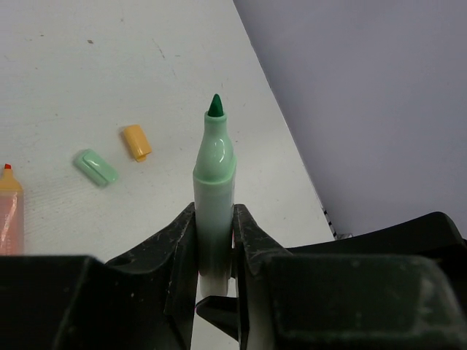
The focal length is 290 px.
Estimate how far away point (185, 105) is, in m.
0.451
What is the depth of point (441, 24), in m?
0.490
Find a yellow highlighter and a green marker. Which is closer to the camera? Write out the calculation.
Yellow highlighter: pixel (12, 209), depth ≈ 25.2 cm
Green marker: pixel (216, 160), depth ≈ 9.8 cm
Compare the depths: 9.8 < 25.2
Closer to the camera: green marker
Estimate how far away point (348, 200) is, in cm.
68.0
